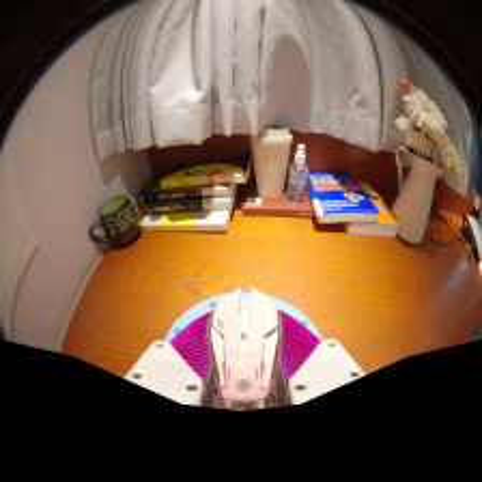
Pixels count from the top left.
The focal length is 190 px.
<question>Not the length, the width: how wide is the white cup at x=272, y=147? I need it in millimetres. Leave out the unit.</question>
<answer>75</answer>
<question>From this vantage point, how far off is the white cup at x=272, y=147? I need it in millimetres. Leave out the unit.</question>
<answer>341</answer>
